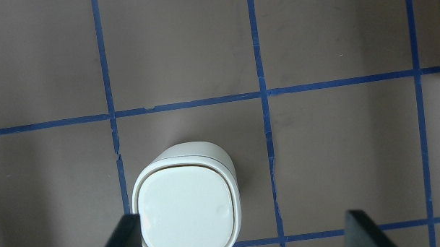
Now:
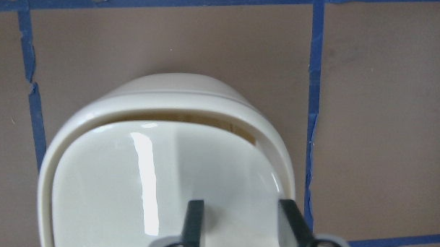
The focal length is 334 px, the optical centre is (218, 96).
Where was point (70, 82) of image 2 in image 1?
[137, 152]
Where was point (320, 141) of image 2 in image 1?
[278, 173]
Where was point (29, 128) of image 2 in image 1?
[117, 178]
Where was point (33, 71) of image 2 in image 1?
[118, 148]
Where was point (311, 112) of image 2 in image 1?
[269, 156]
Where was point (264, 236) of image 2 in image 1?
[228, 217]
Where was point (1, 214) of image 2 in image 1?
[104, 229]
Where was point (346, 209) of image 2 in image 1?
[302, 213]
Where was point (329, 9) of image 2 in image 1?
[270, 99]
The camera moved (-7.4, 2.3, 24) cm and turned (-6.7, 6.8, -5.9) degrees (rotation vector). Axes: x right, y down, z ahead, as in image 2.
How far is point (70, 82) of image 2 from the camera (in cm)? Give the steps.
Same point in image 1: (137, 152)
Lens distortion: small
With the camera's turn undone = (137, 152) rotated by (6.7, -6.8, 5.9) degrees = (91, 103)
Disparity in x = 91 − 70 = 21 px
Pixels from centre = 91 − 218 = -127 px
Depth = (focal length × move right − pixels from centre × move ahead) / disparity = (334 × (-7.4) − (-127) × 24) / 21 = (-2471.6 − (-3048)) / 21 = 576.4 / 21 = 27.4 cm
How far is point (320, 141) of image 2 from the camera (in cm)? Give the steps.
Same point in image 1: (278, 173)
Lens distortion: small
With the camera's turn undone = (278, 173) rotated by (6.7, -6.8, 5.9) degrees = (231, 136)
Disparity in x = 231 − 320 = -89 px
Pixels from centre = 231 − 218 = 13 px
Depth = (focal length × move right − pixels from centre × move ahead) / disparity = (334 × (-7.4) − 13 × 24) / (-89) = (-2471.6 − 312) / (-89) = -2783.6 / (-89) = 31.3 cm
